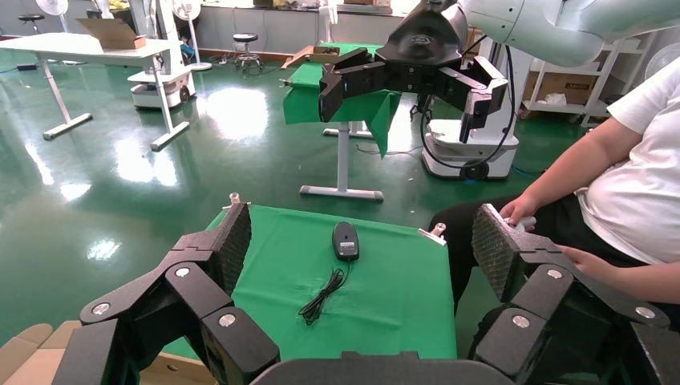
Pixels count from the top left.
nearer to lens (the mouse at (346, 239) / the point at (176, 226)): The mouse at (346, 239).
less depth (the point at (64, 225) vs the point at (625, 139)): The point at (625, 139).
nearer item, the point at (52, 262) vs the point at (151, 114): The point at (52, 262).
